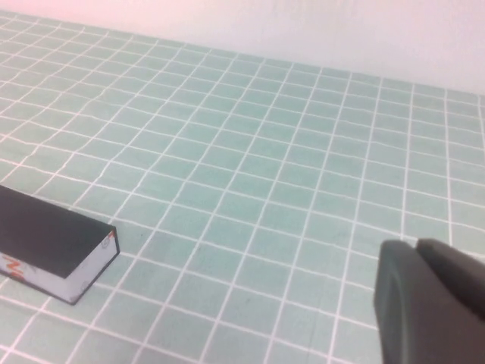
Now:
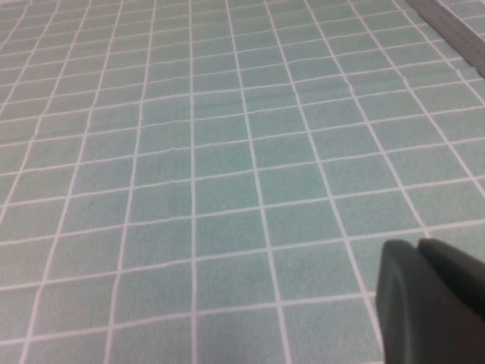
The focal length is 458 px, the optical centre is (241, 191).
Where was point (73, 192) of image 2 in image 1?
[236, 282]
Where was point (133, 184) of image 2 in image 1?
[286, 297]
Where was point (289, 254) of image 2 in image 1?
out of view
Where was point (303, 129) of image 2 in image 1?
hidden
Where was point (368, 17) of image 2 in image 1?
out of view
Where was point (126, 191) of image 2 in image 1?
[279, 302]
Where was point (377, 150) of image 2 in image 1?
out of view
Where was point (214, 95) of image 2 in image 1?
[374, 230]
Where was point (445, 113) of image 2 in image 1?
out of view
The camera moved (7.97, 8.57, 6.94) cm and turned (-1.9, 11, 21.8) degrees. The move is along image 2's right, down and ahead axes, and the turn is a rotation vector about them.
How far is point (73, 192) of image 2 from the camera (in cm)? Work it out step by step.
Same point in image 1: (236, 282)
Lens distortion: small
Corrected for the turn = (236, 282) rotated by (1.9, -11, -21.8) degrees = (181, 280)
Shift in x = 181 - 73 = 108 px
Pixels from centre = 181 - 241 = -60 px
Depth = (focal length * move right - pixels from centre * move ahead) / shift = (458 * 7.97 - (-60) * 6.94) / 108 = (3650.26 - (-416.4)) / 108 = 4066.66 / 108 = 37.7 cm
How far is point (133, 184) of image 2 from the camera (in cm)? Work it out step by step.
Same point in image 1: (286, 297)
Lens distortion: small
Corrected for the turn = (286, 297) rotated by (1.9, -11, -21.8) degrees = (233, 273)
Shift in x = 233 - 133 = 100 px
Pixels from centre = 233 - 241 = -8 px
Depth = (focal length * move right - pixels from centre * move ahead) / shift = (458 * 7.97 - (-8) * 6.94) / 100 = (3650.26 - (-55.52)) / 100 = 3705.78 / 100 = 37.1 cm
